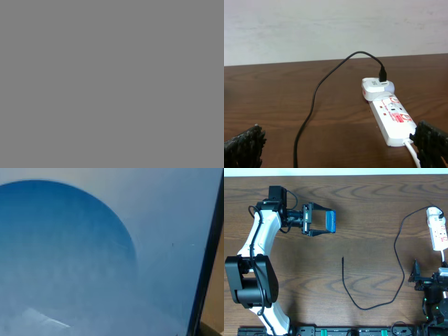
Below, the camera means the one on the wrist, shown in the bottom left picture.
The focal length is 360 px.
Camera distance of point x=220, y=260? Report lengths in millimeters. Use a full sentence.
From the lens, point x=220, y=260 is about 1008mm away.
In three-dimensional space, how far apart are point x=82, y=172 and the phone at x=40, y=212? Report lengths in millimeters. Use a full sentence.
Taking depth into account, point x=82, y=172 and the phone at x=40, y=212 are 12mm apart.
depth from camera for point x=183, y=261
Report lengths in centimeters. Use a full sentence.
Measured from the camera, point x=183, y=261 is 8.3cm away.
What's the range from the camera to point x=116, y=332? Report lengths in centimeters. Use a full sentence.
Measured from the camera, point x=116, y=332 is 8.9cm away.
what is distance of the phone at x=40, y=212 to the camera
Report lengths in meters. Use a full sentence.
Seen from the camera, the phone at x=40, y=212 lies at a depth of 0.073m.
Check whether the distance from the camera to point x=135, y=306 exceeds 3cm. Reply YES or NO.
YES
